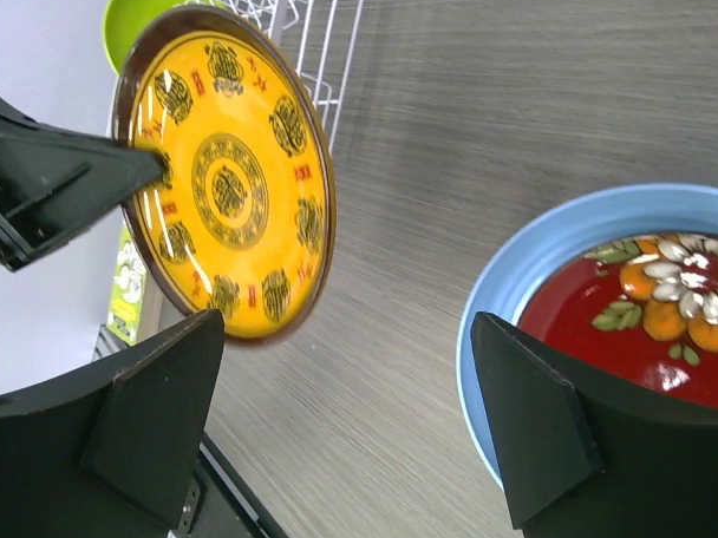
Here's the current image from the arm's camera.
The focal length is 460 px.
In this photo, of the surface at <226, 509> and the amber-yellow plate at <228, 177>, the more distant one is the surface at <226, 509>.
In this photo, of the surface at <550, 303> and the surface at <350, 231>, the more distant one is the surface at <350, 231>.
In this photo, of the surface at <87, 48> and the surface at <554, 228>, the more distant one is the surface at <87, 48>.
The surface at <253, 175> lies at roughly 0.208 meters from the camera.
